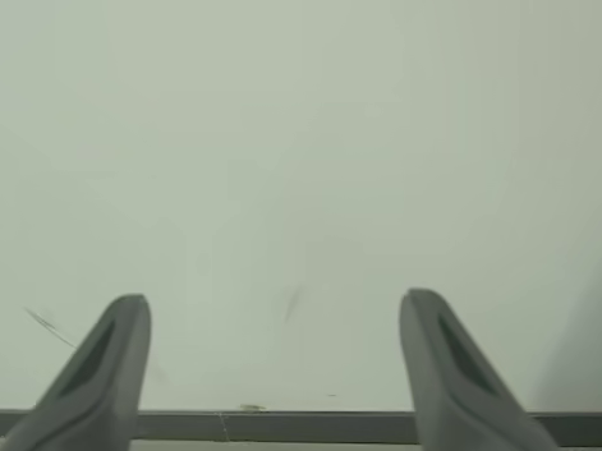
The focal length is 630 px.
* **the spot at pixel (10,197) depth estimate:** 52 centimetres
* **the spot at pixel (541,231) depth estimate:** 48 centimetres
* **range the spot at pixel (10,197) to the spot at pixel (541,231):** 42 centimetres
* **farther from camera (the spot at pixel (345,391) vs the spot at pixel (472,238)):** the spot at pixel (345,391)
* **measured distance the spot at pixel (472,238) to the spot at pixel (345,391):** 21 centimetres
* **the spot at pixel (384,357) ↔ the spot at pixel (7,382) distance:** 42 centimetres
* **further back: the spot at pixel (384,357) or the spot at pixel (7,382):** the spot at pixel (7,382)
